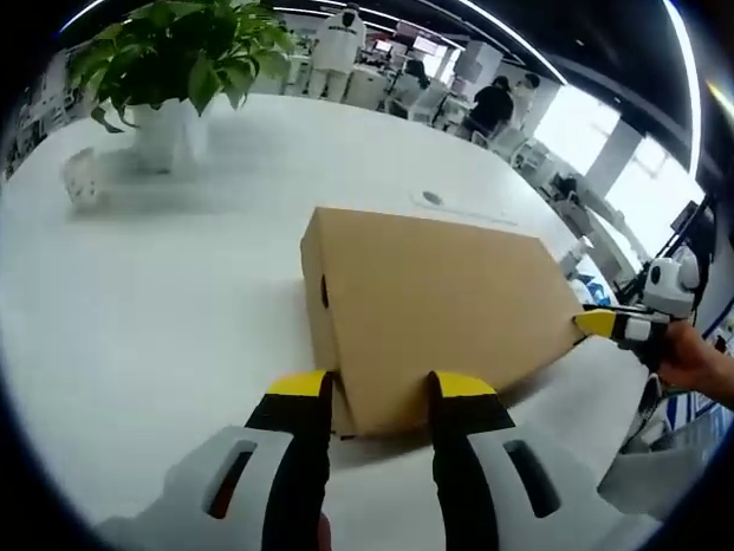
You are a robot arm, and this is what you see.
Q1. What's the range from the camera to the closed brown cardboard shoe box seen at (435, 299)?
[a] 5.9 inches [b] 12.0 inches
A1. a

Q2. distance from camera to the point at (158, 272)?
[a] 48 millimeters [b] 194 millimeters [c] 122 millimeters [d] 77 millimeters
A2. b

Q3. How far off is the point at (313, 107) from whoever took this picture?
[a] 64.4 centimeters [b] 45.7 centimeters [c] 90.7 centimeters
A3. a

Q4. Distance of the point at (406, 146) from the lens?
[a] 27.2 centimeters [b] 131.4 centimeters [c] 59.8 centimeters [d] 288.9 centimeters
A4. c

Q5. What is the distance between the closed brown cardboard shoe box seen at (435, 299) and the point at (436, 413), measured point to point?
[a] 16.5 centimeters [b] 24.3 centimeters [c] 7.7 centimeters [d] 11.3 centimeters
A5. c

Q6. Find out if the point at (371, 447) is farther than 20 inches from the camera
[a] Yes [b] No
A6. b

